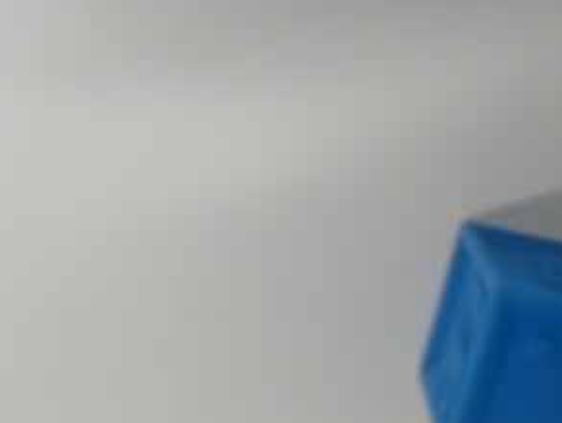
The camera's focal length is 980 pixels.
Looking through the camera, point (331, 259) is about 12.2 in away.
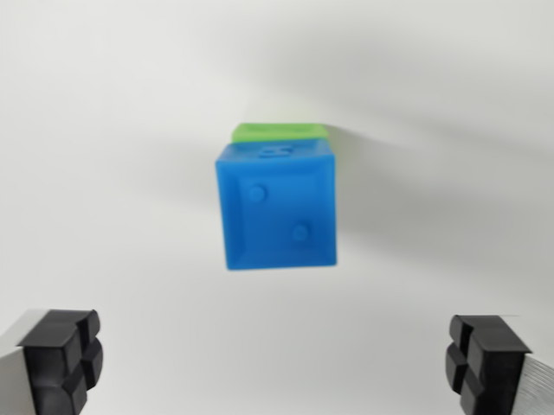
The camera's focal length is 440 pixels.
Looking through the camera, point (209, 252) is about 12.8 in away.
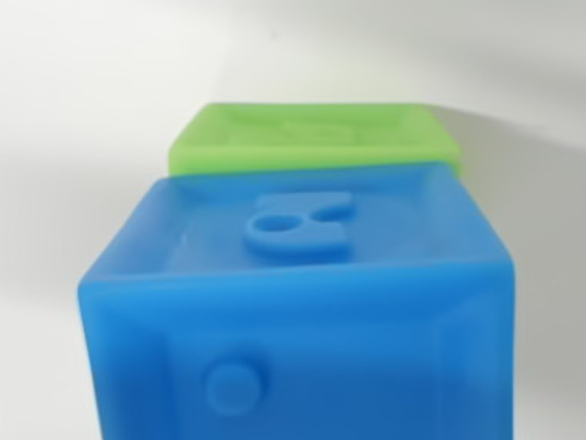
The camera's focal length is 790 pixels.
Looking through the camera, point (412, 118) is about 7.3 in away.
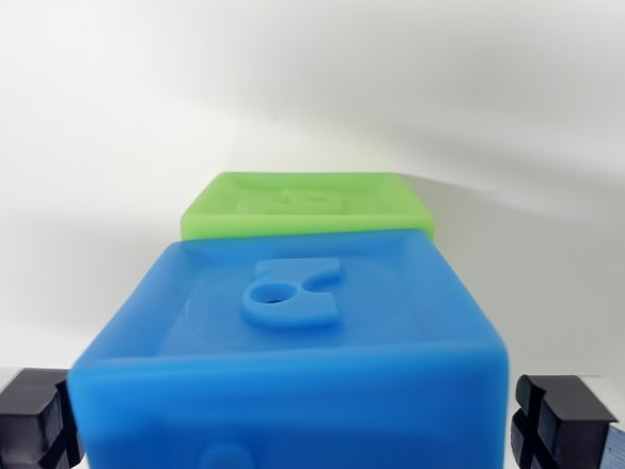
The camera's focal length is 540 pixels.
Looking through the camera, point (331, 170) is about 6.7 in away.
